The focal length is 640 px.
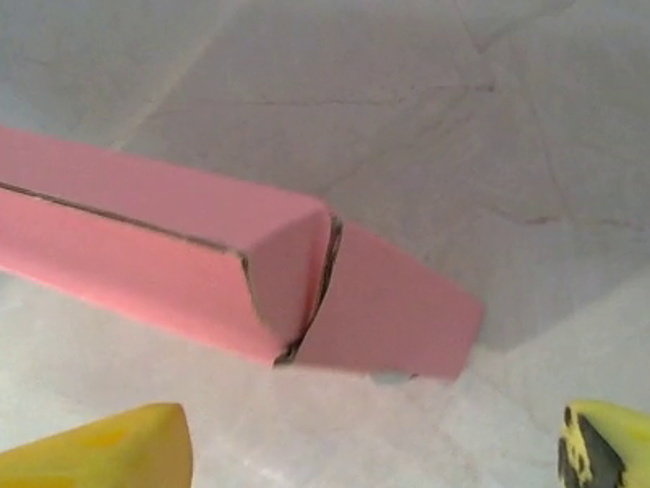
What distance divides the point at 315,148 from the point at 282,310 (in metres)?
0.163

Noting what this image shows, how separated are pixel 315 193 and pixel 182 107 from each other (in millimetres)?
83

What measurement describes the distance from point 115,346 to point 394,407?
0.134 meters

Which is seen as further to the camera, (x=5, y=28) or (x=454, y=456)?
(x=5, y=28)

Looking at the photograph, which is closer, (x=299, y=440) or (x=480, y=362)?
(x=480, y=362)

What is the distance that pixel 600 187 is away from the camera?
0.217 metres

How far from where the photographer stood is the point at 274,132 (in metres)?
0.274

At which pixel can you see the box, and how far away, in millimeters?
[94,227], 115 millimeters

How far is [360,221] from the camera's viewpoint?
0.832 ft

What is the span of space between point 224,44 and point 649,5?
17.9cm

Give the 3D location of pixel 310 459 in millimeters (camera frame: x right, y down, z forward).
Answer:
(-5, 83, 253)

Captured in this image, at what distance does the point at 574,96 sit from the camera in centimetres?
22.3

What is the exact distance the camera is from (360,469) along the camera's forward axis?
24.4 centimetres

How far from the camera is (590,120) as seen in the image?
22.0cm

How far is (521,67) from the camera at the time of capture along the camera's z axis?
9.14 inches

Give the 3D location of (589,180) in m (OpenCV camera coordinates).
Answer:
(0.093, -0.022, 0.218)

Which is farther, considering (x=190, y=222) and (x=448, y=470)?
(x=448, y=470)

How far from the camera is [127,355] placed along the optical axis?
0.968 ft
